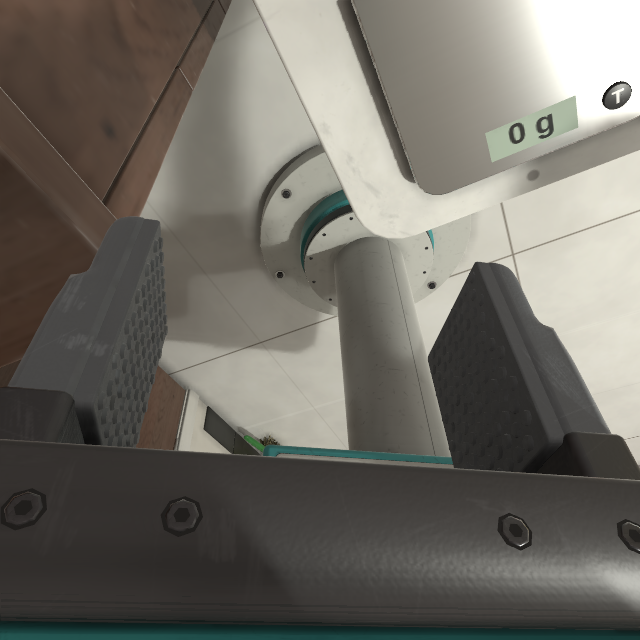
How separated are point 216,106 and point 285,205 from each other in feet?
0.86

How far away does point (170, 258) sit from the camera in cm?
134.4

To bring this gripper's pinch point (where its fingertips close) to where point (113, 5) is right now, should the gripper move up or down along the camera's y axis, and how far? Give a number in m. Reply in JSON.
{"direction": "up", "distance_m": 0.164}

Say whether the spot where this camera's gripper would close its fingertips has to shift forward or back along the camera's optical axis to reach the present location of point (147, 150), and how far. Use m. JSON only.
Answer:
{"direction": "forward", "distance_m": 0.121}

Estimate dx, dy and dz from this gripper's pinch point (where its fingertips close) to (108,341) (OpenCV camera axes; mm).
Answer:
(-34, 10, -46)

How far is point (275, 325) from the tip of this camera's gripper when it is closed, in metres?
1.41

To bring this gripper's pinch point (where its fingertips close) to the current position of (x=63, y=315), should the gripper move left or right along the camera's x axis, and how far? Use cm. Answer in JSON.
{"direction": "left", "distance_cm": 4.3}

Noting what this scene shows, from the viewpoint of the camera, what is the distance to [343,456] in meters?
0.64

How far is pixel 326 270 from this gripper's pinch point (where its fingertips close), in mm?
1086

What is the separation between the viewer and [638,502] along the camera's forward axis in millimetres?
72

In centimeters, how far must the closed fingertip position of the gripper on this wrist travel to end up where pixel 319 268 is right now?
108.2

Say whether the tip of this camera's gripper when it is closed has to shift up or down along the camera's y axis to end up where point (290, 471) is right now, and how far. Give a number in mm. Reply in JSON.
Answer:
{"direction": "down", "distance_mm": 26}

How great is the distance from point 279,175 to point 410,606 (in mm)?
1193

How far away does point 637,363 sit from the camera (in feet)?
5.64

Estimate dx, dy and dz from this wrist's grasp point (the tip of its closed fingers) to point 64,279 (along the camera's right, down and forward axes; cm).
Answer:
(-9.1, -0.9, 4.8)

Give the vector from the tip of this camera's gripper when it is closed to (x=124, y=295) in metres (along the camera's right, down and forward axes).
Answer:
(-0.035, 0.001, -0.038)

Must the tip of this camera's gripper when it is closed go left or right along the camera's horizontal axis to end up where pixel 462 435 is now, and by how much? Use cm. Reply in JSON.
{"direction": "right", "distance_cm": 3.7}

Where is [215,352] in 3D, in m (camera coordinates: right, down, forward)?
(-0.343, 0.107, 1.615)

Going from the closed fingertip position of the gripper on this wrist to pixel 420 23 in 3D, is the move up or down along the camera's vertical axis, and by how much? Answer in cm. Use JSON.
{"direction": "up", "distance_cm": 17.2}

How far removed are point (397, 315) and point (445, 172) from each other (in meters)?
0.61
